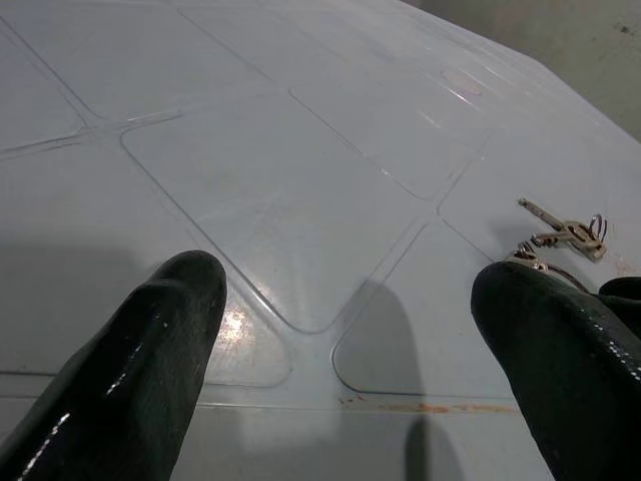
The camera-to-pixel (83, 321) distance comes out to 3.7 inches.
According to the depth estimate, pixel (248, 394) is 3.8 inches from the camera.
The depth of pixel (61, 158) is 5.0 inches.
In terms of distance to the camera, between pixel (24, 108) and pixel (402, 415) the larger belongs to pixel (24, 108).
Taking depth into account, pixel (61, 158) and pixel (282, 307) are 3.3 inches apart.
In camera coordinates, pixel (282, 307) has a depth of 4.6 inches.
